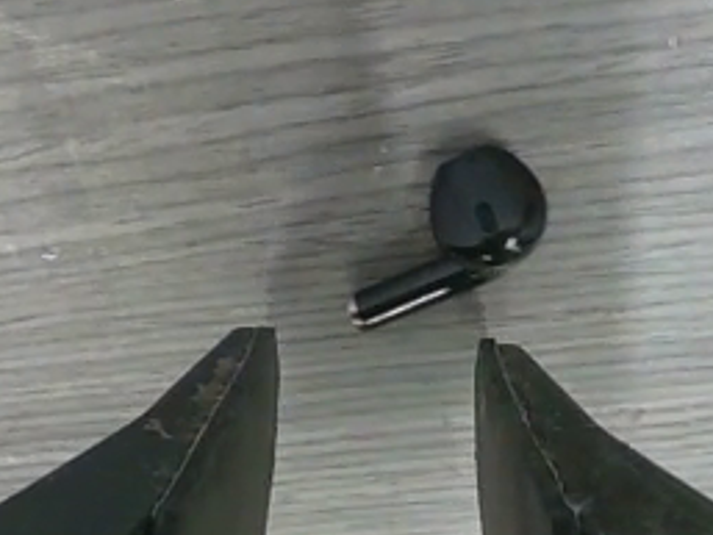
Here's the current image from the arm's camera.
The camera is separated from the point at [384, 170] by 0.15 meters.
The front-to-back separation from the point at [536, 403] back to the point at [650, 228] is 0.03 meters.
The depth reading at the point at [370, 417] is 0.16 meters.
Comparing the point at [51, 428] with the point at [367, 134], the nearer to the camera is the point at [367, 134].
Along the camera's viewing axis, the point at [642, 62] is 0.14 meters out.
